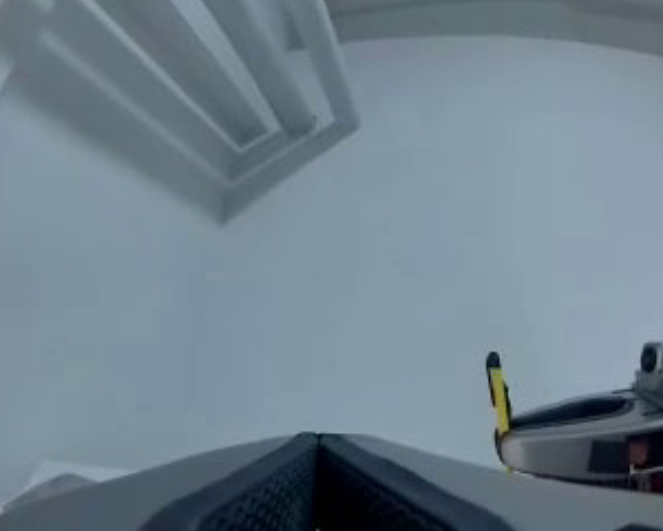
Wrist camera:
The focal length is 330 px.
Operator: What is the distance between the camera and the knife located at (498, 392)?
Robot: About 19.9cm.
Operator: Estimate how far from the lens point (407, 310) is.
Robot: About 103.8cm.
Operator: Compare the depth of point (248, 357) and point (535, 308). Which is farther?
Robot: Point (248, 357).
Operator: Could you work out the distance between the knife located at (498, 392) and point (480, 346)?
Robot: About 83.7cm.
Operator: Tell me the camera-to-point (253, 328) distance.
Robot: About 116.7cm.
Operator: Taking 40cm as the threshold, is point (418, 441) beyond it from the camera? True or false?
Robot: True.
